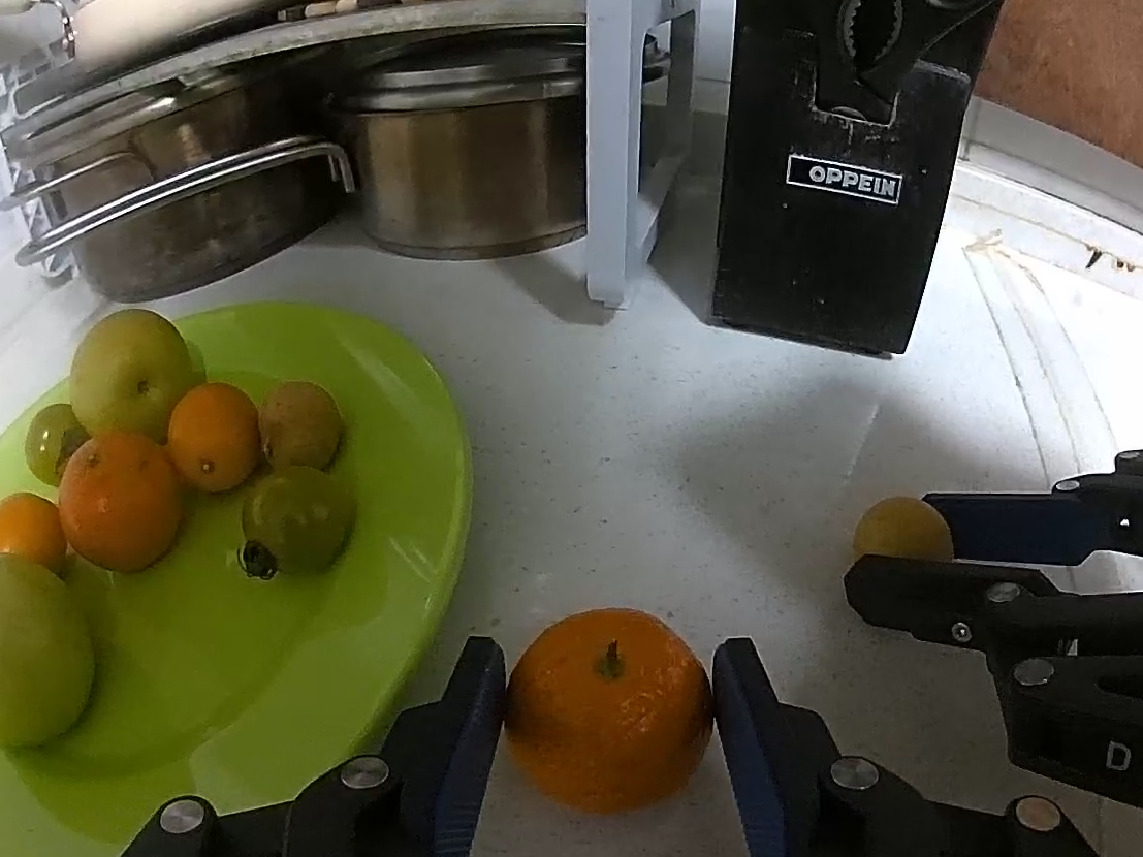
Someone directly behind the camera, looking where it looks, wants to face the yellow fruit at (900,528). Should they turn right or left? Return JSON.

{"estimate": "right"}

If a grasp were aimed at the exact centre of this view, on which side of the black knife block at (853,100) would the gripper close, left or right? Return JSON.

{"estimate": "left"}

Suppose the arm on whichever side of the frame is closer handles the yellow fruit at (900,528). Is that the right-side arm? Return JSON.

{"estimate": "yes"}

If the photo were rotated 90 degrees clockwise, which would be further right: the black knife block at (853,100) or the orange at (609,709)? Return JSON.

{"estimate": "the black knife block"}

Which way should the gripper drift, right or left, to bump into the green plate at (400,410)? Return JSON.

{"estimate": "left"}

